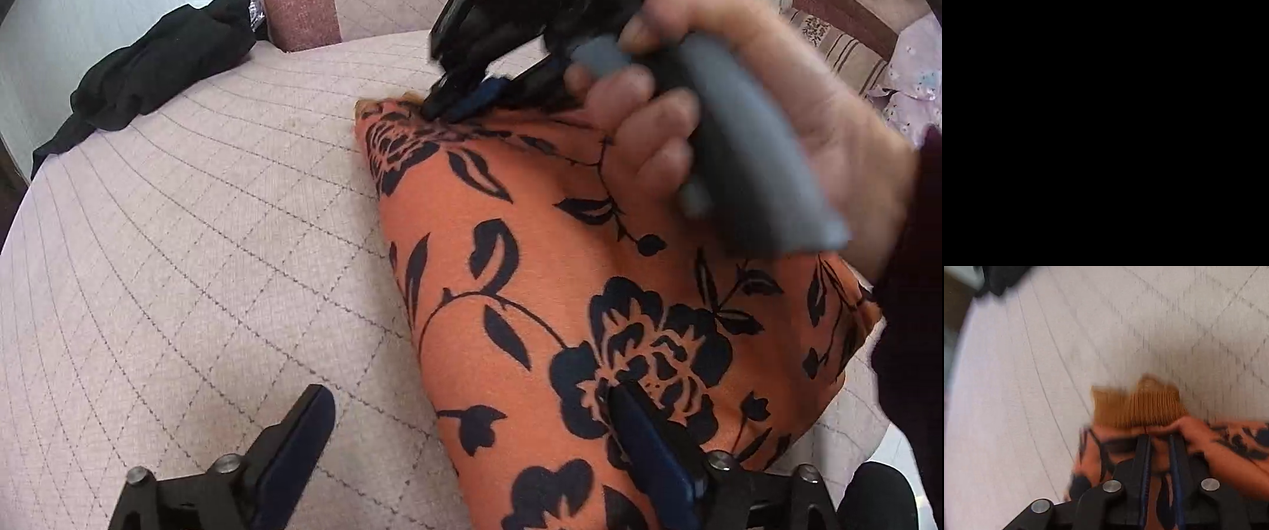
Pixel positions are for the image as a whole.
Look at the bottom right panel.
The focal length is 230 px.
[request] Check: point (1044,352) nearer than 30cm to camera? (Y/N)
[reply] Y.
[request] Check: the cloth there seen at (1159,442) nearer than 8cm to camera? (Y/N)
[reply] N.
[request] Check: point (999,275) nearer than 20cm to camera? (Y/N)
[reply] N.
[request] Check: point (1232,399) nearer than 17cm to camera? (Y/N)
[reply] Y.
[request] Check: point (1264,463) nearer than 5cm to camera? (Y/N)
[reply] N.
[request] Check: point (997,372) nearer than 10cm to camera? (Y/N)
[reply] N.
